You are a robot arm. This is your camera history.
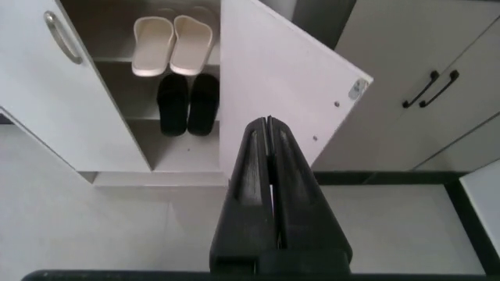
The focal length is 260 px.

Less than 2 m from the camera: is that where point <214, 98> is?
Yes
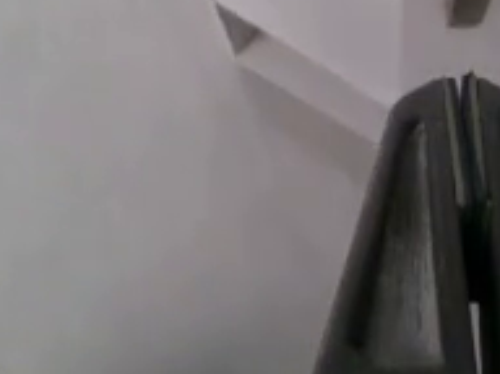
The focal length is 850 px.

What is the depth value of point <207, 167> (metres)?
About 0.937 m
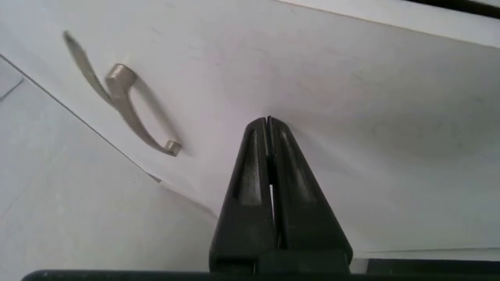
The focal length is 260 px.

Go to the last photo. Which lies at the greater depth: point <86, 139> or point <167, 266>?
Point <86, 139>
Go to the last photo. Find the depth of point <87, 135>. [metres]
About 0.927 m
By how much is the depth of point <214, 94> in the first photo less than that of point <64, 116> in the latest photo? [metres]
0.194 m
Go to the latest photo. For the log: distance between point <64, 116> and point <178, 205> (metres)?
About 0.578 m
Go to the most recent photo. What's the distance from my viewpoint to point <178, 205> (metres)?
About 0.820 m
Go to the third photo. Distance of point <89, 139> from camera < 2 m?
Yes
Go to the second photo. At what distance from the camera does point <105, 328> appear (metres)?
About 0.919 m
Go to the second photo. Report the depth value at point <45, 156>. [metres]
About 0.983 m
